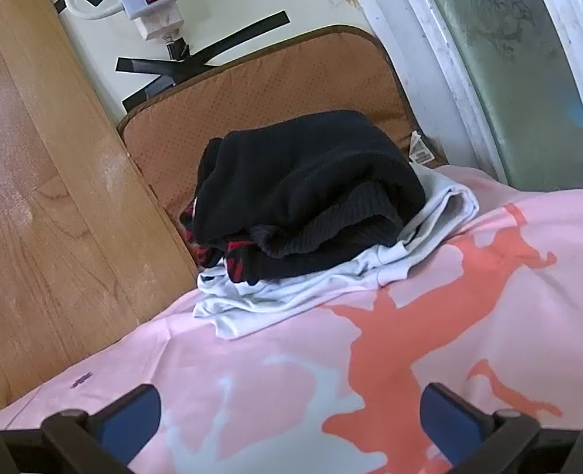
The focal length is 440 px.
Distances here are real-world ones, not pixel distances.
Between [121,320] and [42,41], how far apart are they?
0.357m

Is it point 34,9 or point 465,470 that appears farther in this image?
point 34,9

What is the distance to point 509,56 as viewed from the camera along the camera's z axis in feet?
1.439

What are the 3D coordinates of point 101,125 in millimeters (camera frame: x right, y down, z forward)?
(-210, -130, 448)

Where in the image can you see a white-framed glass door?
(562, 27)

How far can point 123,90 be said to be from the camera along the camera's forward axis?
0.450 meters

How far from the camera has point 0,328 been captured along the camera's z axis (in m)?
0.455

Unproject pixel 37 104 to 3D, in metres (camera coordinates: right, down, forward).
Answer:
(-0.295, -0.167, 0.439)

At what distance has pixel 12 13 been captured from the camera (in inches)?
16.74

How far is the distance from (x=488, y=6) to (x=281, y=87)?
0.262 meters

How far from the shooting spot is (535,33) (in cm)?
39.3

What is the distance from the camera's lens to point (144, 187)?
17.97 inches

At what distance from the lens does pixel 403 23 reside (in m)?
0.473

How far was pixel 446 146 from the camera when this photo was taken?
482mm

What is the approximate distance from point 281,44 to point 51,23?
28.4 centimetres

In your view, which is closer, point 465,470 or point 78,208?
point 465,470

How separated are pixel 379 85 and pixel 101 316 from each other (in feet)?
1.333
